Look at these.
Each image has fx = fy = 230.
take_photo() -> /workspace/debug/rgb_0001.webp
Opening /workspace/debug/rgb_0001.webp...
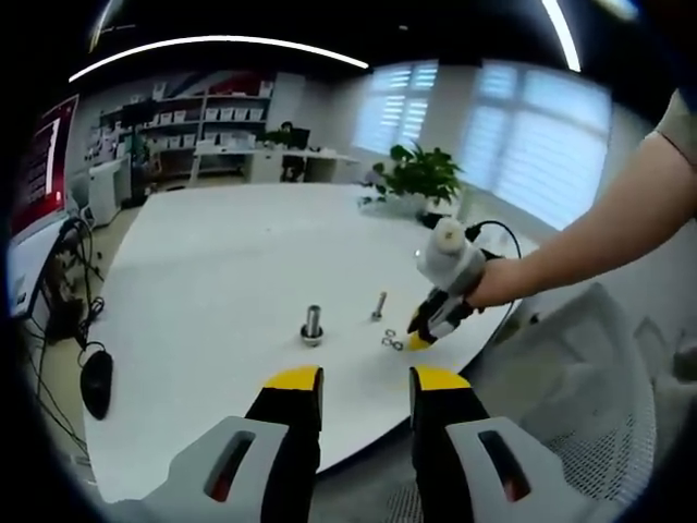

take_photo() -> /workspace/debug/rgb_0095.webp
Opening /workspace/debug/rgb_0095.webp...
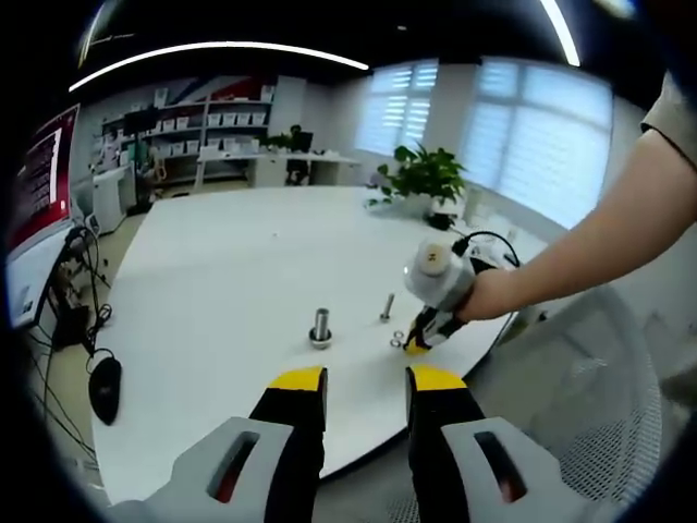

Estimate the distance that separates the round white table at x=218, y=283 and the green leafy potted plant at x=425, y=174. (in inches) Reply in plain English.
The round white table at x=218, y=283 and the green leafy potted plant at x=425, y=174 are 35 in apart.
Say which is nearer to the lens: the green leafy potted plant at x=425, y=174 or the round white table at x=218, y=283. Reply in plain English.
Comparing the green leafy potted plant at x=425, y=174 with the round white table at x=218, y=283, the nearer to the camera is the round white table.
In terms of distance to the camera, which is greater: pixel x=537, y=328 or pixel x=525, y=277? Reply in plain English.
Between pixel x=537, y=328 and pixel x=525, y=277, the object deeper in the scene is pixel x=537, y=328.
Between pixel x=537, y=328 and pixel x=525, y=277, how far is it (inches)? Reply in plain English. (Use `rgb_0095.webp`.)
Taking depth into account, pixel x=525, y=277 and pixel x=537, y=328 are 7 in apart.
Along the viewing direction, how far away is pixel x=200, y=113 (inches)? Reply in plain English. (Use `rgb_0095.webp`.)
The z-distance from the camera to pixel x=200, y=113 is 124 in.
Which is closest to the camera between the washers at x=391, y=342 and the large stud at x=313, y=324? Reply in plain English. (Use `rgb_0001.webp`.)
In the depth comparison of the washers at x=391, y=342 and the large stud at x=313, y=324, the closer one is the large stud.
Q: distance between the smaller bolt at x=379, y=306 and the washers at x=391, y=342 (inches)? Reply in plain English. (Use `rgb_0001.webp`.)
The Euclidean distance from the smaller bolt at x=379, y=306 to the washers at x=391, y=342 measures 3 in.
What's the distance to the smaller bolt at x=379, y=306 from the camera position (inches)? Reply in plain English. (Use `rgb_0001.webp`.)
By my estimate, the smaller bolt at x=379, y=306 is 16 in from the camera.
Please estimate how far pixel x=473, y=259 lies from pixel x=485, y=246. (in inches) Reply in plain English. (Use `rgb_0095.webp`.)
Straight-line distance, pixel x=473, y=259 to pixel x=485, y=246: 22 in.
